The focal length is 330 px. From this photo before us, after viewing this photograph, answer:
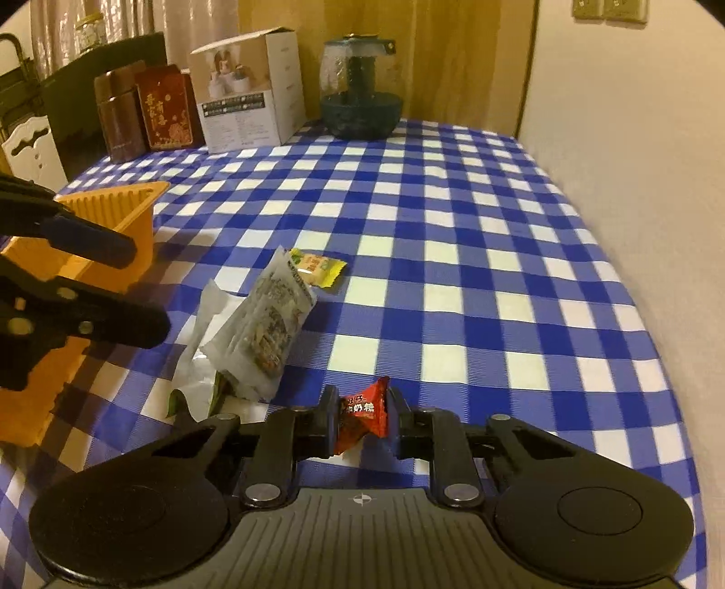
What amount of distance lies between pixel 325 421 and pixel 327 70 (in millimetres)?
478

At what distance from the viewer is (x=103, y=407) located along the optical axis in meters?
0.171

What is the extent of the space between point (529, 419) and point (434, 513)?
5.91 inches

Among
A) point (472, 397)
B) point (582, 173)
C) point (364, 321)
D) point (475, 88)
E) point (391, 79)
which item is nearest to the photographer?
point (472, 397)

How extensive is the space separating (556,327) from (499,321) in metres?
0.046

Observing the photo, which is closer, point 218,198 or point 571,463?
point 571,463

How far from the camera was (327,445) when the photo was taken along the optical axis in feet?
0.306

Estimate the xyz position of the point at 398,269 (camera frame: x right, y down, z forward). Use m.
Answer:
(0.028, -0.034, 0.259)

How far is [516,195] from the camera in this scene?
35.5 centimetres

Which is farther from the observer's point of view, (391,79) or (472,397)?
(391,79)

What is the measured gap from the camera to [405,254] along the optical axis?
0.894ft

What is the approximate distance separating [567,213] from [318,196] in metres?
0.284

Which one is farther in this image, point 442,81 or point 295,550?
point 442,81

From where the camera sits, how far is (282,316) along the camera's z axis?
0.186 m

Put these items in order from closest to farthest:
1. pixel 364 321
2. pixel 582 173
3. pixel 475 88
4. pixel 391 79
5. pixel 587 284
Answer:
1. pixel 364 321
2. pixel 587 284
3. pixel 582 173
4. pixel 391 79
5. pixel 475 88

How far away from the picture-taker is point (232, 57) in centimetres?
35.1

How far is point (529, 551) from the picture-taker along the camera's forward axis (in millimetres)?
37

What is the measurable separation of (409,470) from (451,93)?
58.5 centimetres

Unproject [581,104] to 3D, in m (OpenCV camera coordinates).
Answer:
(0.275, -0.262, 0.297)

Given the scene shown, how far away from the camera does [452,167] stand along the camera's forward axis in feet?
1.312

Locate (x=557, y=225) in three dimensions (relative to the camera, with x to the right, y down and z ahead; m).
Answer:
(0.210, -0.094, 0.311)

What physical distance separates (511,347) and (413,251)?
0.115 metres

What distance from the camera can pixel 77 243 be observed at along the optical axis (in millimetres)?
125
